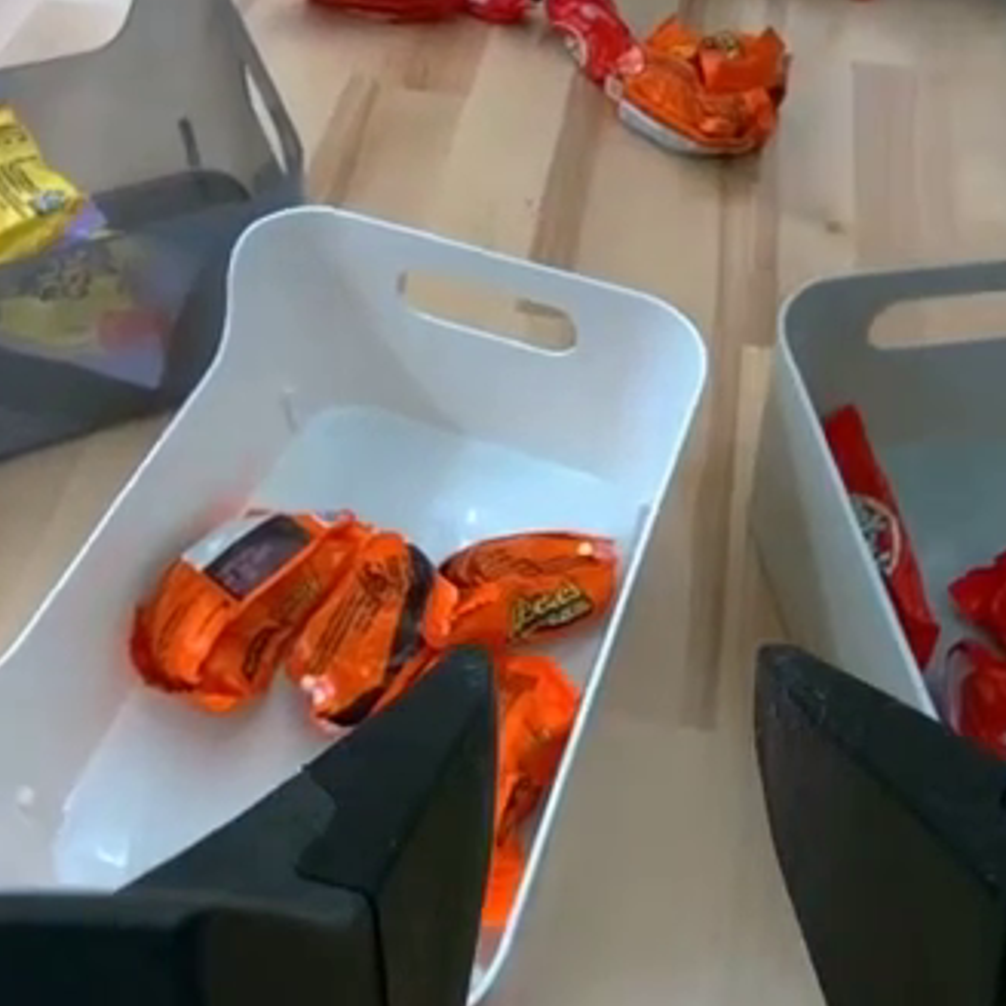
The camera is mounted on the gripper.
Question: If the white tray near (44, 777) were pushed directly toward the centre of the photo, which way would it move in the image, right or left?
Options: right | left
Answer: right

Question: After spinning the image half a turn, is the white tray near (44, 777) on the left-hand side?
Options: no | yes
Answer: no

